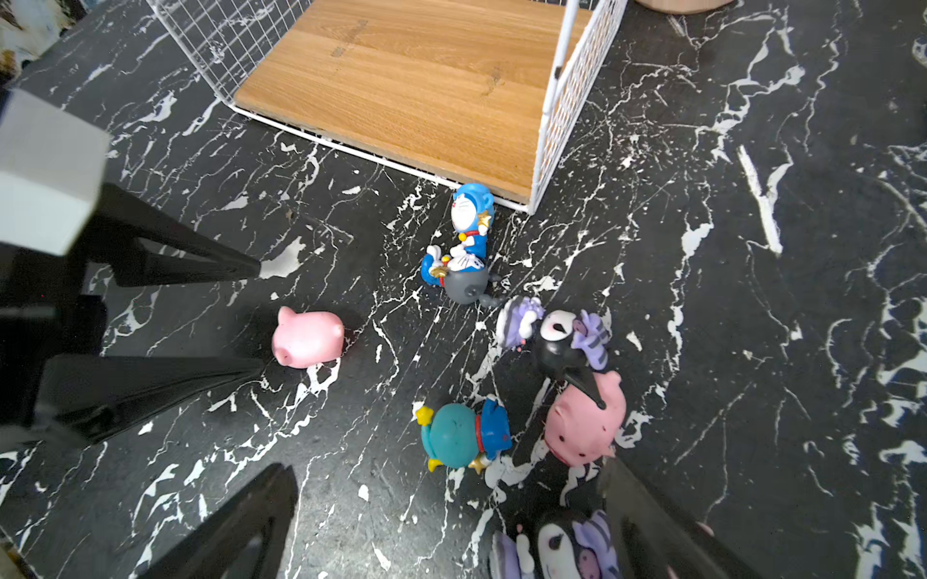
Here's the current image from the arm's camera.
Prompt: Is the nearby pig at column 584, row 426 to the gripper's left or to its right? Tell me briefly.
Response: Looks like right.

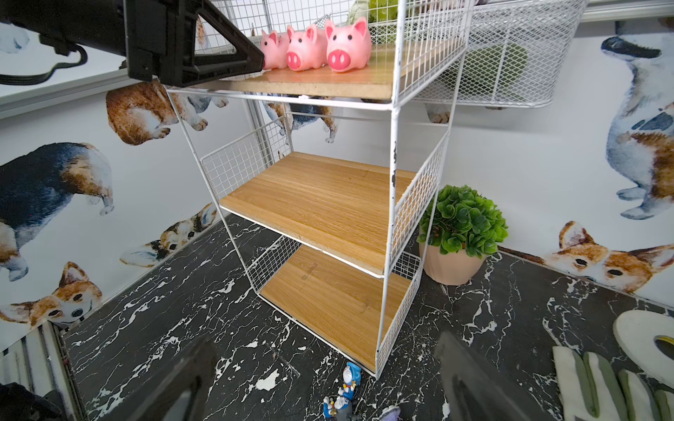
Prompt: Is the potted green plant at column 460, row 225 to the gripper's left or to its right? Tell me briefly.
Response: Looks like right.

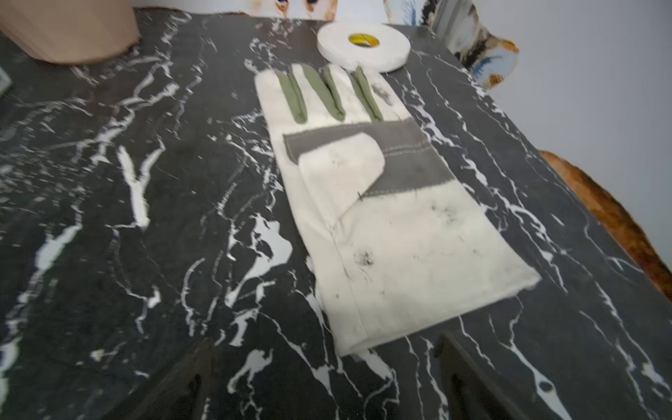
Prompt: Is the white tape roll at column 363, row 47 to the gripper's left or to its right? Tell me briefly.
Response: Looks like right.

